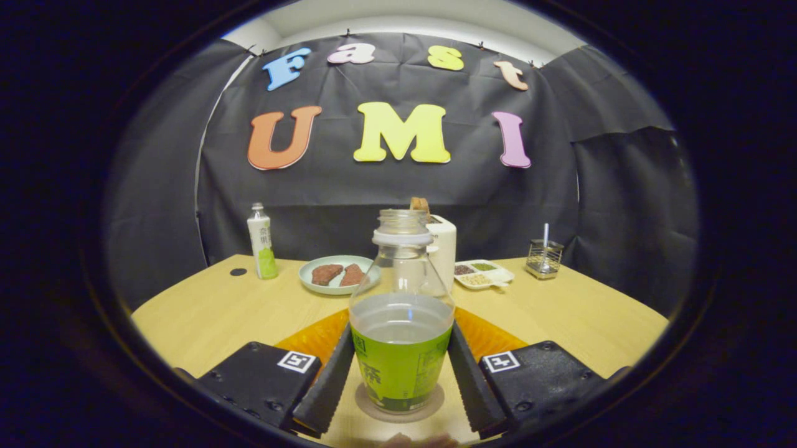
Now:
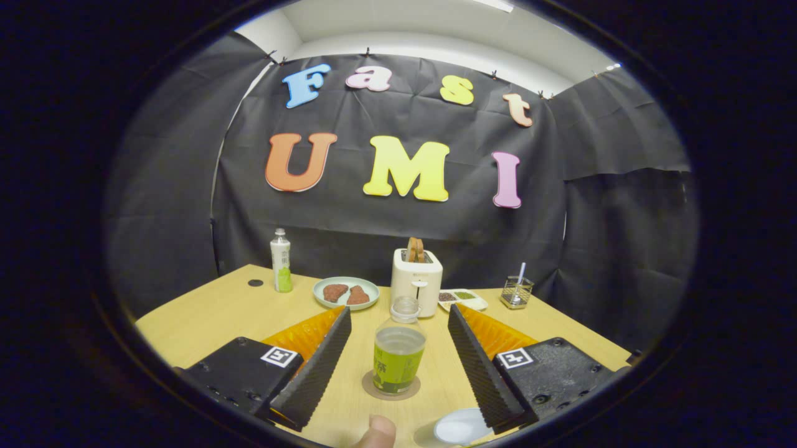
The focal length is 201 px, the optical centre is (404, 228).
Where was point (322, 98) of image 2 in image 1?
[304, 76]
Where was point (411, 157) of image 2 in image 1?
[404, 119]
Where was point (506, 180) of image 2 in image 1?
[511, 139]
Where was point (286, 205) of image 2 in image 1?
[271, 184]
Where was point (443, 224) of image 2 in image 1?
[448, 187]
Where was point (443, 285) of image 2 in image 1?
[457, 254]
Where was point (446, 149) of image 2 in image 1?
[441, 110]
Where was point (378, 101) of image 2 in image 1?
[363, 71]
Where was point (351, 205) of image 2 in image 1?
[342, 175]
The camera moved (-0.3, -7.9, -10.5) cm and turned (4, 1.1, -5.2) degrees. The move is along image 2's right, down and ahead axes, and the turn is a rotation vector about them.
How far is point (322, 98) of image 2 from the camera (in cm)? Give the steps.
In image 1: (304, 76)
Lens distortion: too large to triangulate
Depth ≈ 69.5 cm
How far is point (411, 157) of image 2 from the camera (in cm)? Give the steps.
In image 1: (404, 119)
Lens distortion: too large to triangulate
Depth ≈ 77.3 cm
